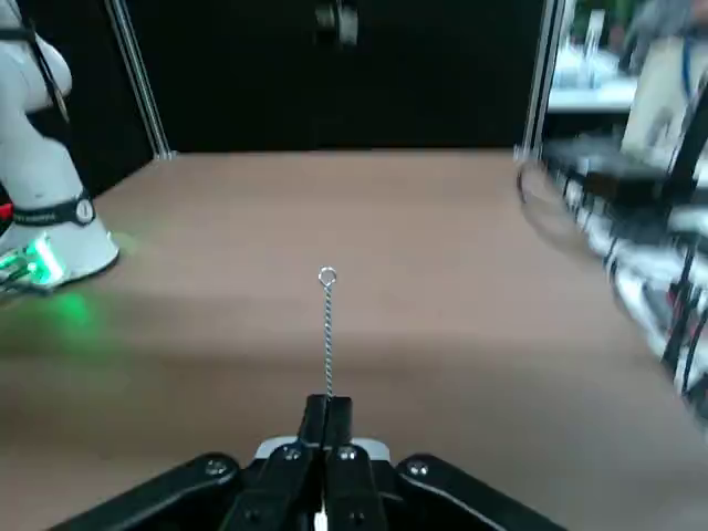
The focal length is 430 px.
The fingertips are 31.2 centimetres off the tabletop.
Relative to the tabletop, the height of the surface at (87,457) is 0.0 centimetres.
